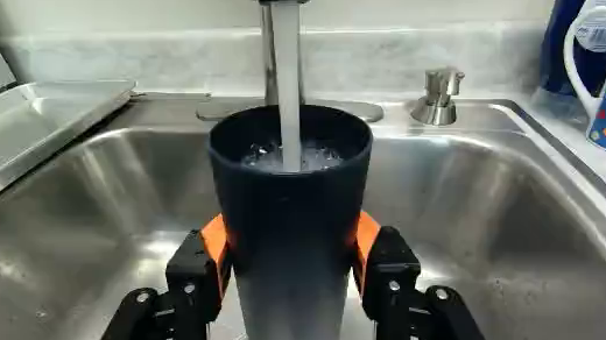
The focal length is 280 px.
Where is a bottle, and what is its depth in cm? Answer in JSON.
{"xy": [565, 11], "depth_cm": 29.6}
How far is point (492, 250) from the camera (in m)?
0.315
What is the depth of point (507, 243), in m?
0.294
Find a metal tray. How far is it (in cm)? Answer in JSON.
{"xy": [22, 139], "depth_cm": 37.3}
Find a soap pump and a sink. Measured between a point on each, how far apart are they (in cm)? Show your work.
Soap pump: pixel (437, 99), depth ≈ 33.8 cm
Sink: pixel (488, 225), depth ≈ 31.1 cm
Offset across the image ≈ 15.4 cm
Depth offset = 33.8 - 31.1 = 2.7 cm
Distance = √(offset across the image² + depth offset²) = √(15.4² + 2.7²) = 15.6 cm
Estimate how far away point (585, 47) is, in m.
0.290
